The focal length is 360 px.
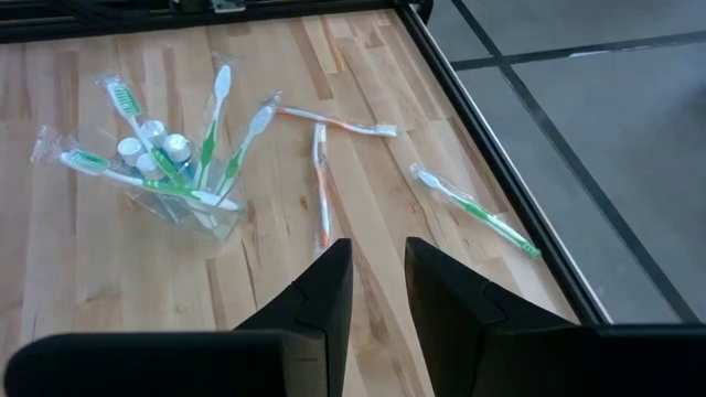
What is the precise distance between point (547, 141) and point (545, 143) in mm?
19

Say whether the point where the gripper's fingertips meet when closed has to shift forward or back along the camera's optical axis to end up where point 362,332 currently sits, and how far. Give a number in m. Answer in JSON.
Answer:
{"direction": "forward", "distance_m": 0.283}

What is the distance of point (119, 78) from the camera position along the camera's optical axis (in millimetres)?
521

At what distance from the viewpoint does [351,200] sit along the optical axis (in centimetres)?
47.2

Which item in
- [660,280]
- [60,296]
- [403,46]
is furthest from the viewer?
[660,280]

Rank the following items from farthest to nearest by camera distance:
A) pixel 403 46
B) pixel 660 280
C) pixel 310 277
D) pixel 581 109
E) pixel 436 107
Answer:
pixel 581 109, pixel 660 280, pixel 403 46, pixel 436 107, pixel 310 277

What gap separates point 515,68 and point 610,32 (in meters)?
0.88

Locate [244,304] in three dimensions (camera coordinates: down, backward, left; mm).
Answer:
(118, -391, 115)

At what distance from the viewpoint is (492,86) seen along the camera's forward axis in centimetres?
186.8

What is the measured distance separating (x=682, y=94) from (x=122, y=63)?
107.83 inches

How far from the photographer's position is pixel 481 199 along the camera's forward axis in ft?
1.63

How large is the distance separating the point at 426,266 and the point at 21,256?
1.567 feet

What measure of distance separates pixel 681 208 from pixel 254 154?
202.7 centimetres

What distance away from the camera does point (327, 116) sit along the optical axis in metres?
0.54

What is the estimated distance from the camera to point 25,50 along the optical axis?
52.3 centimetres

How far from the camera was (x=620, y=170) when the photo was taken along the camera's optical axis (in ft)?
5.61

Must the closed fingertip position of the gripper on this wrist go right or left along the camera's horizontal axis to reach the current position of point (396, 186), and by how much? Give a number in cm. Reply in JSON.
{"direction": "right", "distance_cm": 5.2}

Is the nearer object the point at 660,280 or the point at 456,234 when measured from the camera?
the point at 456,234

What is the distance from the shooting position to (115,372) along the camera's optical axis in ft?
0.12

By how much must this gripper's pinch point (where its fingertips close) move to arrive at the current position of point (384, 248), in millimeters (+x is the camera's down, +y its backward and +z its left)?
(46, -335, -31)

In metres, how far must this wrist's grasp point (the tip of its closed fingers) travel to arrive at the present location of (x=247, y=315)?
0.32

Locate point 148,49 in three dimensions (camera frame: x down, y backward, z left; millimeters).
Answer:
(-230, -557, 315)

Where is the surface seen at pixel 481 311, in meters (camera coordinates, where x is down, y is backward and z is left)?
(0.021, -0.066, -0.024)

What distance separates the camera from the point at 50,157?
17.55 inches

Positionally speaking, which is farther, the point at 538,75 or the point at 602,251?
the point at 538,75

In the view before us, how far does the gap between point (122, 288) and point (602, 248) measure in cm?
169.4
